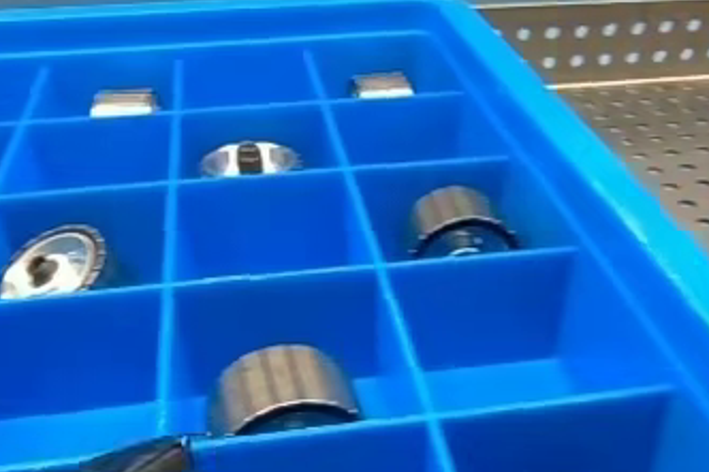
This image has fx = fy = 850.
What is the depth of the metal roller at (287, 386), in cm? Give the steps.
Actual span ≈ 2.9 cm
Edge pixels: (213, 395), (349, 380)
Span in pixels = √((349 − 213)² + (395 − 380)²) = 137 px
Distance = focal length × actual span / span in pixels = 850 × 2.9 / 137 = 18.0 cm
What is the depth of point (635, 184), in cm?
20.7
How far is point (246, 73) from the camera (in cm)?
33.5
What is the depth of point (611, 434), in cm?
17.5
